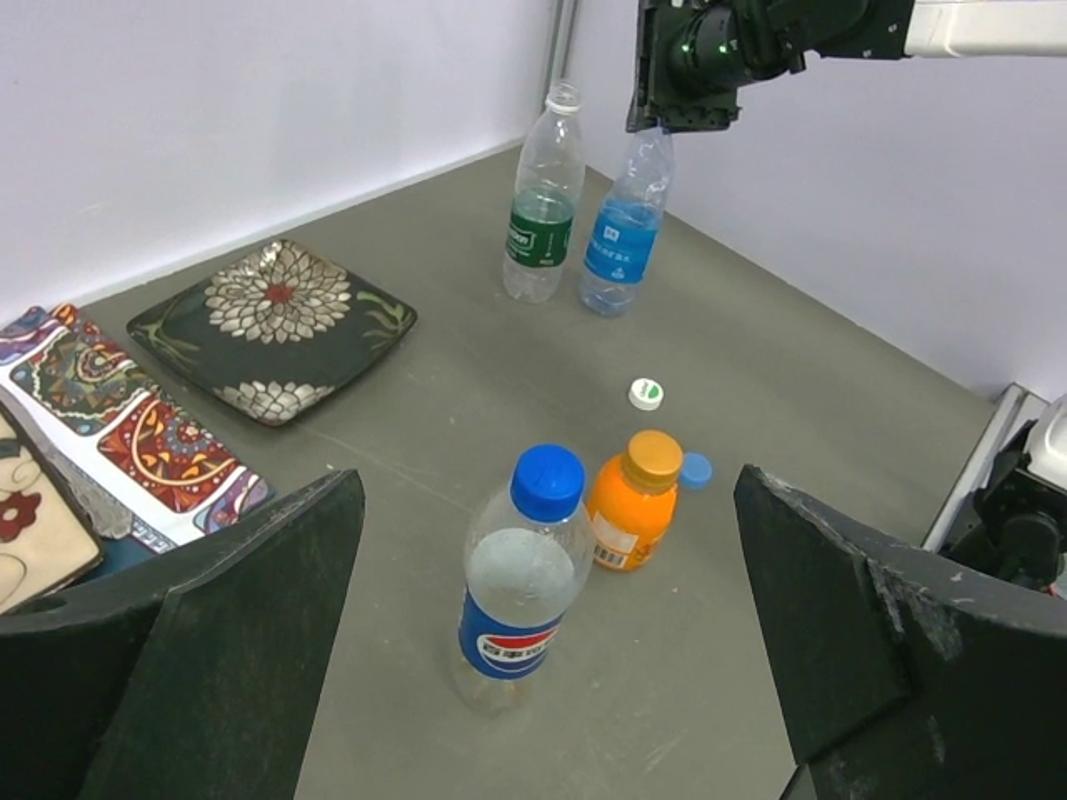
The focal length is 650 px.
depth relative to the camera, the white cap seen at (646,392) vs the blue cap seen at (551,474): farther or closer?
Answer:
Farther.
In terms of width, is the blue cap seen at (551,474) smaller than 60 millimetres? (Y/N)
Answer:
Y.
